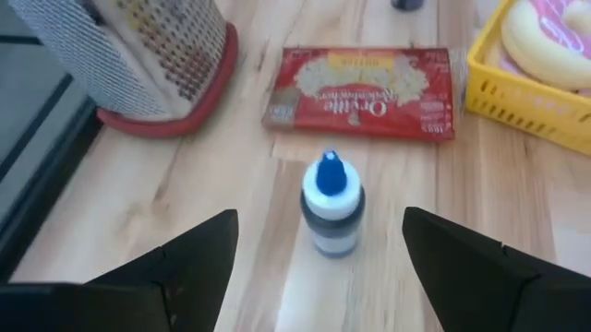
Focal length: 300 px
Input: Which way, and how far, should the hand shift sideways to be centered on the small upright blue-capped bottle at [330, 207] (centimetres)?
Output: right 0.5
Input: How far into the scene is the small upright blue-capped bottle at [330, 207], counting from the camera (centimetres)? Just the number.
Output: 13.8
